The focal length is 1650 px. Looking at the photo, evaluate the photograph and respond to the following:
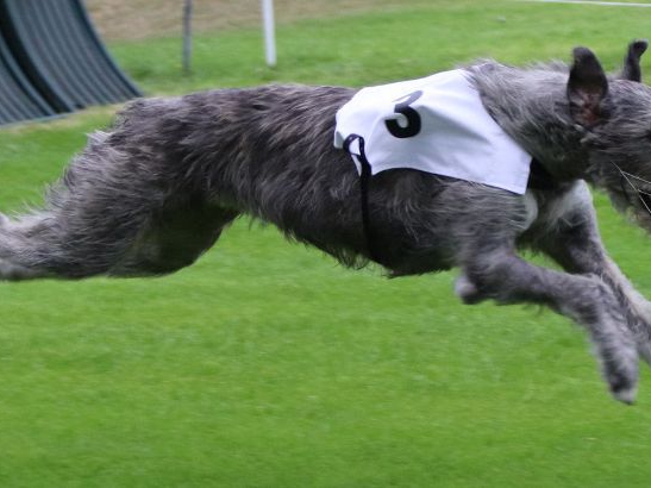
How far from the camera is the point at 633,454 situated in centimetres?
698

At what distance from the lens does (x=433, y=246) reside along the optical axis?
600 centimetres

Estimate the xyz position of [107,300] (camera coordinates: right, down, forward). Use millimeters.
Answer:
(-1272, 330, 9689)

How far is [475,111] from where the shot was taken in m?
6.01

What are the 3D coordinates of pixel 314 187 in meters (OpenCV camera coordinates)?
(-0.04, -0.22, 6.31)

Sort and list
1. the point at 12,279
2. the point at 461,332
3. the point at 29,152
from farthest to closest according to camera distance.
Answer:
1. the point at 29,152
2. the point at 461,332
3. the point at 12,279

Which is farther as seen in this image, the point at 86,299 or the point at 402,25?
the point at 402,25

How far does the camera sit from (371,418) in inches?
296

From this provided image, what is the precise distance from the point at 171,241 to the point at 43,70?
7913 mm

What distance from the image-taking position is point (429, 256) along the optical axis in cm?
607

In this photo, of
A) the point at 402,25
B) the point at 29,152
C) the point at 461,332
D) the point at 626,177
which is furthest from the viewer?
the point at 402,25

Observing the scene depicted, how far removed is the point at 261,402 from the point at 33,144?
616 cm

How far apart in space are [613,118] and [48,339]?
162 inches

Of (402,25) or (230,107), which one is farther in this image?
(402,25)

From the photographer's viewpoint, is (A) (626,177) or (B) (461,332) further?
(B) (461,332)

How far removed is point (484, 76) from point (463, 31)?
10.7 m

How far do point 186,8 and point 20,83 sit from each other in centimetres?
220

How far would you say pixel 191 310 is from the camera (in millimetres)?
9424

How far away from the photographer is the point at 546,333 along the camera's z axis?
346 inches

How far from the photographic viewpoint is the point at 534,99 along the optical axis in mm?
5915

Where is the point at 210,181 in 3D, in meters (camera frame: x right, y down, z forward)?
(-0.47, -0.25, 6.71)

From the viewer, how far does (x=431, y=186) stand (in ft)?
19.7

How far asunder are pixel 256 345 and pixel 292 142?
2.52m
